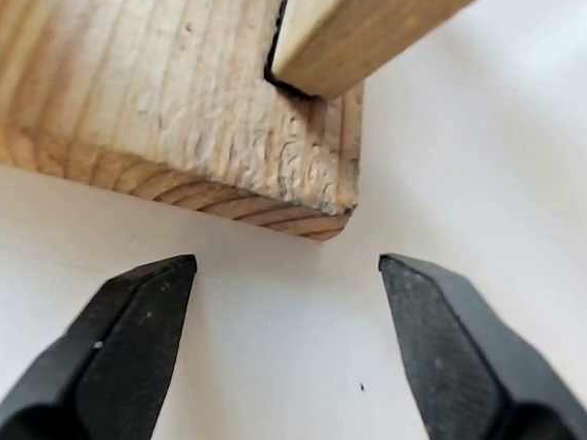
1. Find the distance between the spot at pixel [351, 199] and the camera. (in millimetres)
96
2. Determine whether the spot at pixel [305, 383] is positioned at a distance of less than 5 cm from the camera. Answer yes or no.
no
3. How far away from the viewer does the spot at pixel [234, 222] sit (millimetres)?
104
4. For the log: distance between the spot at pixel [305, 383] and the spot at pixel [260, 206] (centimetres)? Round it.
6
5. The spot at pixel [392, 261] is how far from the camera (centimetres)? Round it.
9
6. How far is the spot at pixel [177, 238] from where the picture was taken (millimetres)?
98
